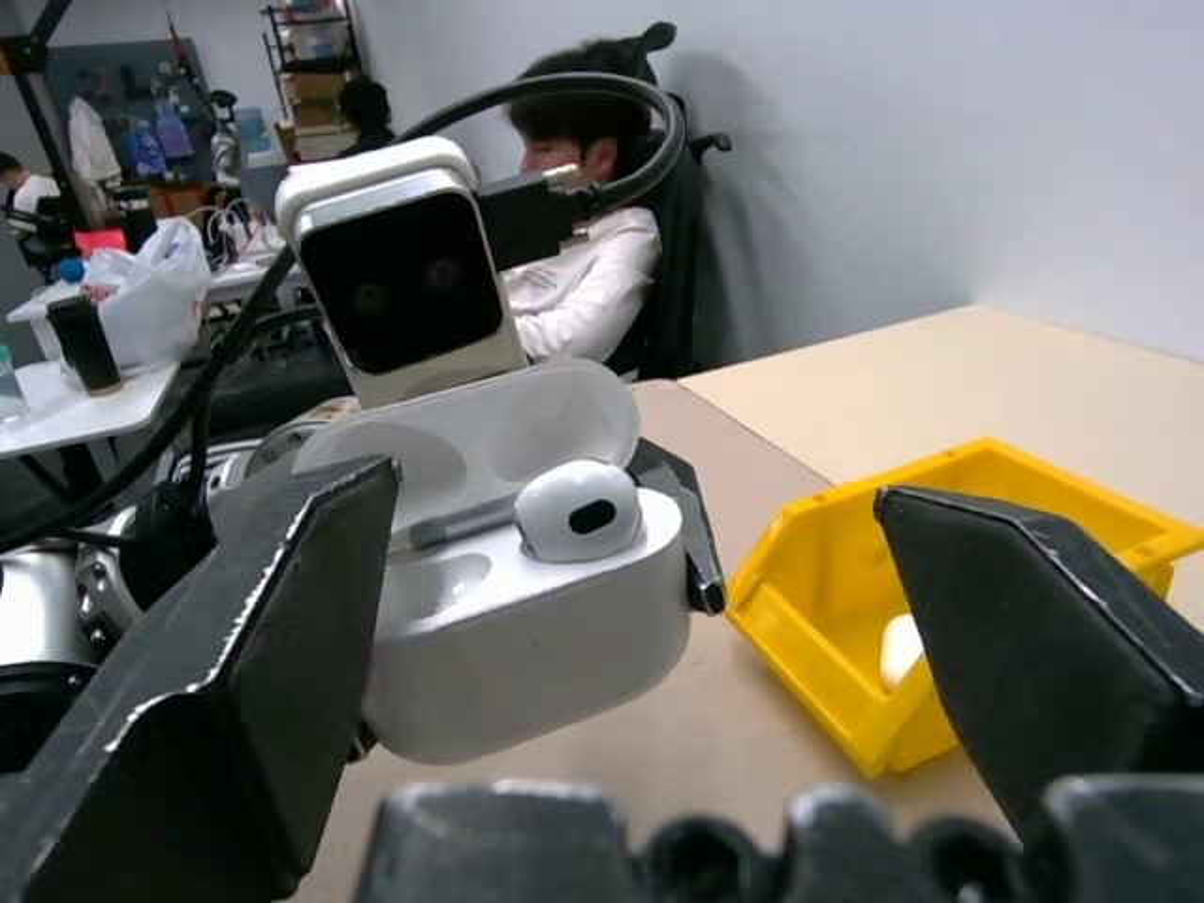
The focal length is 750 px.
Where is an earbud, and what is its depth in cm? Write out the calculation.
Position in the image: (578, 512)
Edges: (514, 511), (640, 511)
Apparent size = 640 − 514 = 126 px
Real size ≈ 2.1 cm
Distance from the camera = focal length × real size / apparent size = 750 × 2.1 / 126 = 12.5 cm
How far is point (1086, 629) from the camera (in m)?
0.064
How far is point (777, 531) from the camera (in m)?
0.334
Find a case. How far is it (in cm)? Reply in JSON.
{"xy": [503, 648], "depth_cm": 11.4}
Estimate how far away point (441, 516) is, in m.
0.150
